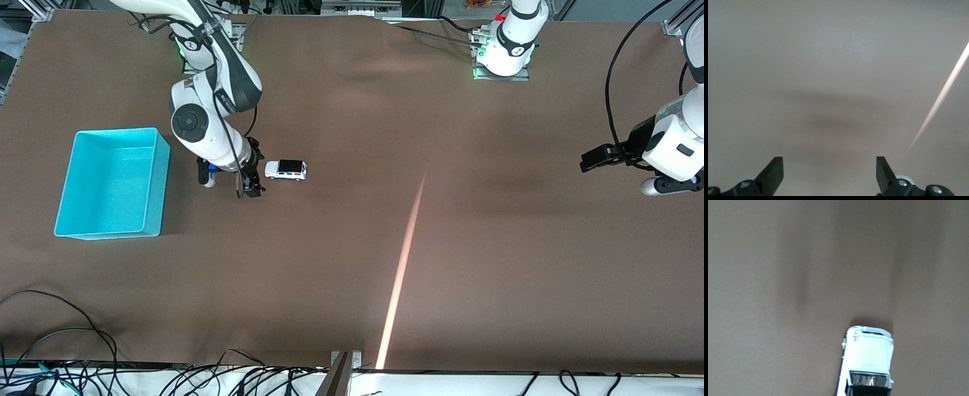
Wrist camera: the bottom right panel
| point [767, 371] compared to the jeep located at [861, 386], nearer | The jeep located at [861, 386] |
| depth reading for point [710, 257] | 24.5 centimeters |
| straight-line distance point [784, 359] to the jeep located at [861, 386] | 9.4 centimeters |
